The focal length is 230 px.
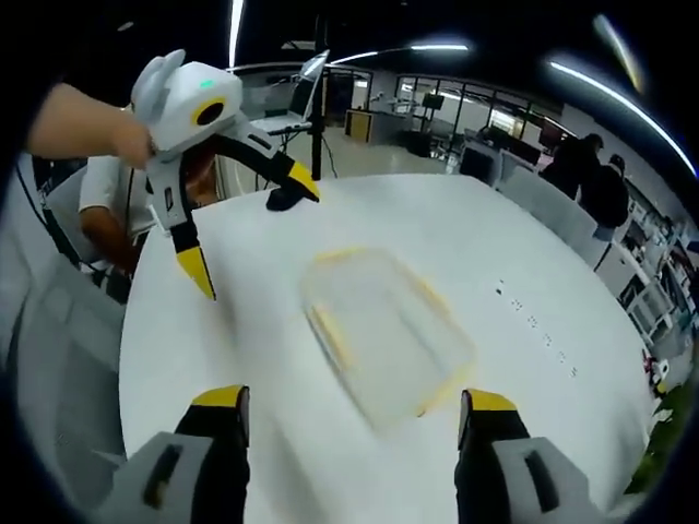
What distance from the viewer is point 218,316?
26.2 cm

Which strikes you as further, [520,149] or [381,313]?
[520,149]

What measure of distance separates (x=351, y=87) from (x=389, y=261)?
537.3 cm

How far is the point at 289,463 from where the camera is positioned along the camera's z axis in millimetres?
155

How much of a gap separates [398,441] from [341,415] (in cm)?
6.2

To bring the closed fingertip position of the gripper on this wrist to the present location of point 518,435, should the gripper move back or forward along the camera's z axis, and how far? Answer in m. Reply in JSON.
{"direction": "back", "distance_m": 0.074}

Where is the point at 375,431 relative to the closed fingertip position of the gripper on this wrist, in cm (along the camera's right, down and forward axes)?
(1.1, 9.2, 5.8)

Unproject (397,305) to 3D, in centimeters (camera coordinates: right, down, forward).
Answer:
(6.1, 3.5, 30.3)

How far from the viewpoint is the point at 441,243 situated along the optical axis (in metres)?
0.42

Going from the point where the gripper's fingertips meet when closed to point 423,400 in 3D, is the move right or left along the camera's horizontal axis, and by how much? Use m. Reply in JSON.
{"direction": "right", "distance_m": 0.064}

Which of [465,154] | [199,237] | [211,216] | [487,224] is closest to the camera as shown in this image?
[199,237]

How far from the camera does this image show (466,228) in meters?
0.48

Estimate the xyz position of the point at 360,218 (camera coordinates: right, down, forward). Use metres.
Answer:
(0.019, -0.121, 0.454)

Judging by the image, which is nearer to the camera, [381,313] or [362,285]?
[381,313]

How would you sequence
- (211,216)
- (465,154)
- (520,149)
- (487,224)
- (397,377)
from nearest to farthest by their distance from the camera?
1. (397,377)
2. (211,216)
3. (487,224)
4. (520,149)
5. (465,154)

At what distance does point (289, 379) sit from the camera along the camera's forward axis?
218mm

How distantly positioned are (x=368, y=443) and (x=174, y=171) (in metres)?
0.30

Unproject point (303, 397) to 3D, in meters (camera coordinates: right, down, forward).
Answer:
(-0.049, 0.120, 0.205)

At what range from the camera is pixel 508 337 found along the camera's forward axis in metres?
0.27

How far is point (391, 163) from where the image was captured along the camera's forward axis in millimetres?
3139

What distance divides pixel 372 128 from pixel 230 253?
441.4cm

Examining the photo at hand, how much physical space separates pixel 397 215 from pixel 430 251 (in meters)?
0.13

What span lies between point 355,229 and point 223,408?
383 mm

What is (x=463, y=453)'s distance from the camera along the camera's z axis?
6.7 cm

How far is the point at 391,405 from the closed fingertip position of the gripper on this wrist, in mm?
112

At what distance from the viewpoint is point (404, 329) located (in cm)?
27.6

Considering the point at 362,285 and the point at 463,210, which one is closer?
the point at 362,285
